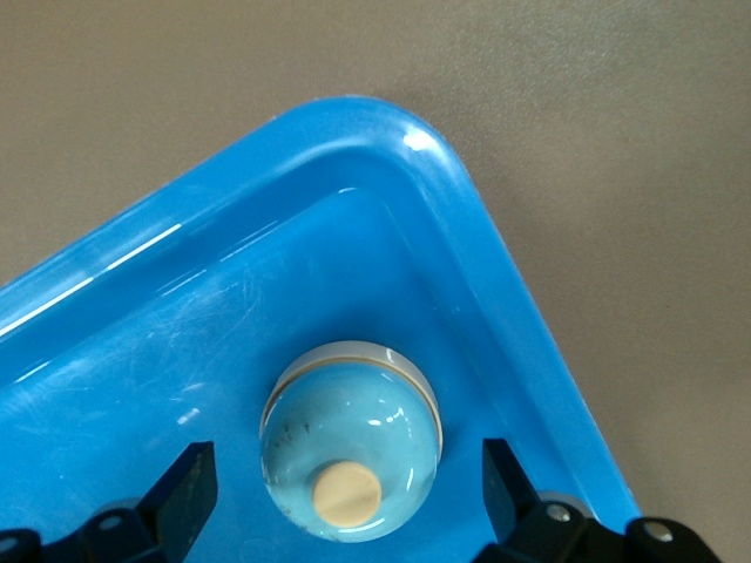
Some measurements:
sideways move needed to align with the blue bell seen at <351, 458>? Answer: Maybe 3mm to the right.
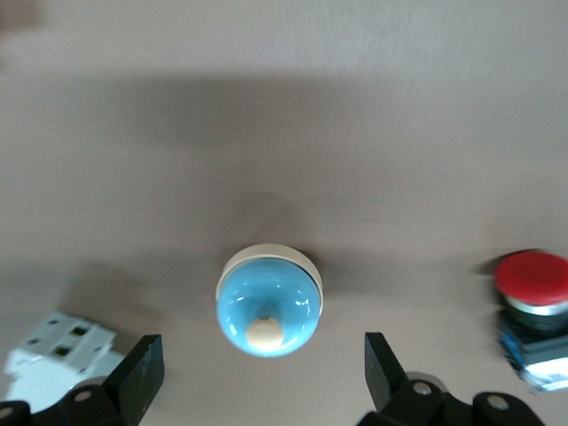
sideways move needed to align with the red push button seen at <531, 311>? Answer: Maybe 136mm to the right.
